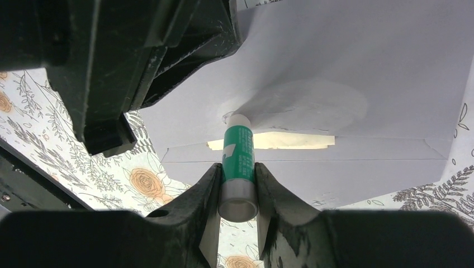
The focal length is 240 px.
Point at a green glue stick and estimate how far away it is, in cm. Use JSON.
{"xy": [239, 162], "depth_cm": 13.0}
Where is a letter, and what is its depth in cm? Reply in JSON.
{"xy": [290, 140], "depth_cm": 17.9}
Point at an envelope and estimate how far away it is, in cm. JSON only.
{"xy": [358, 61], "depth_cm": 14.0}
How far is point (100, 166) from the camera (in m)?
0.259
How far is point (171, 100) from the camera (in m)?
0.190
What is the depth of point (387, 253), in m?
0.029
